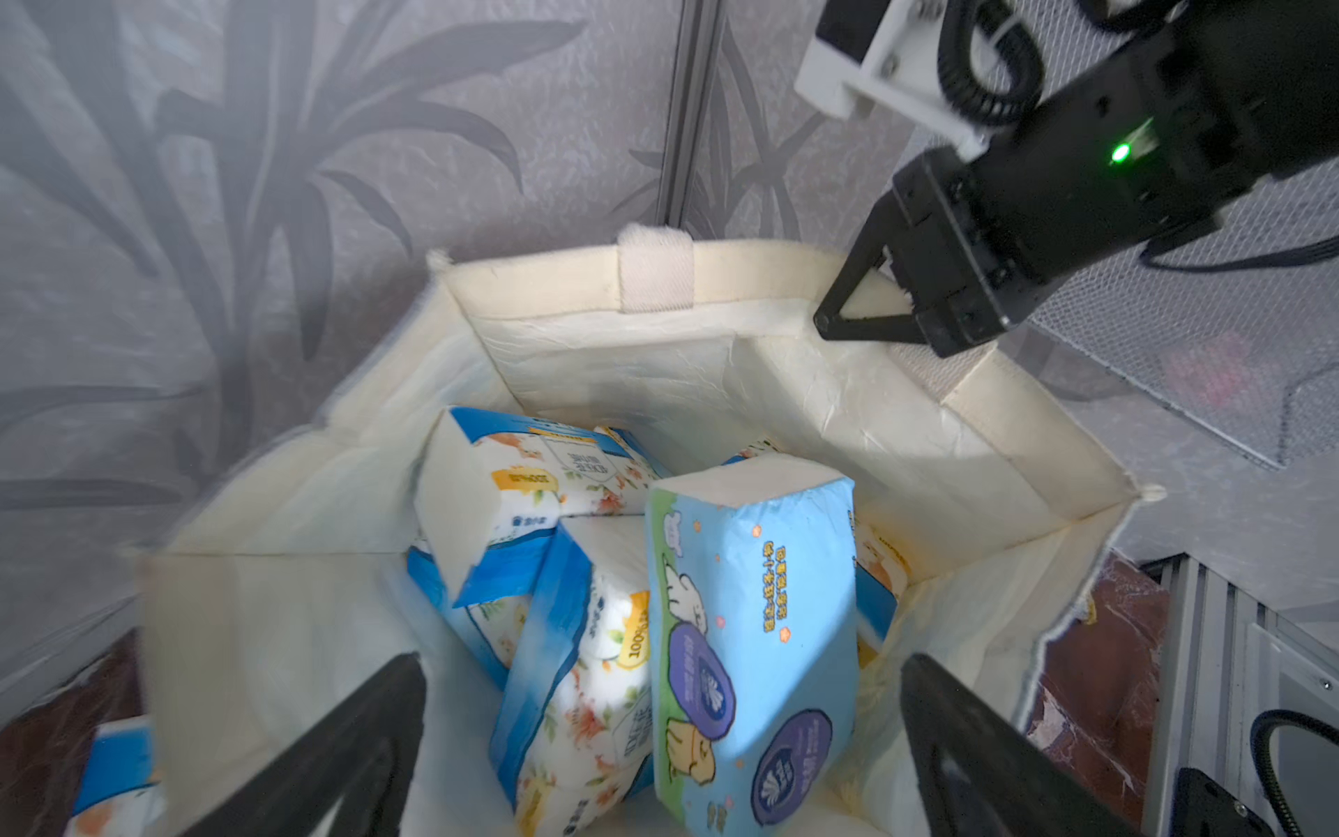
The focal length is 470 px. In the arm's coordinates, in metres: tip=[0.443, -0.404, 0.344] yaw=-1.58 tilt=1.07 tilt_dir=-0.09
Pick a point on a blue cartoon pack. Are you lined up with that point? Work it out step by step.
Blue cartoon pack: pixel (754, 638)
Going straight down, the gripper lands at: (620, 725)
Error right in the picture ~ 0.046 m
Error up in the picture ~ 0.023 m
Picture right, in the arm's axes = (cos(yaw), sin(yaw)) = (cos(-1.58), sin(-1.58)) = (-0.009, -1.000)
Picture up, in the arm's axes = (-sin(yaw), cos(yaw)) = (1.000, -0.009)
Move = error right * picture right + error up * picture up = 0.046 * (-0.009, -1.000) + 0.023 * (1.000, -0.009) = (0.023, -0.046) m
Goal = tip + move = (0.443, -0.404) + (0.023, -0.046) = (0.466, -0.450) m
Distance to move = sqrt(0.023**2 + (-0.046)**2) = 0.051 m
Lined up (within 0.02 m)? 0.051 >= 0.02, so no
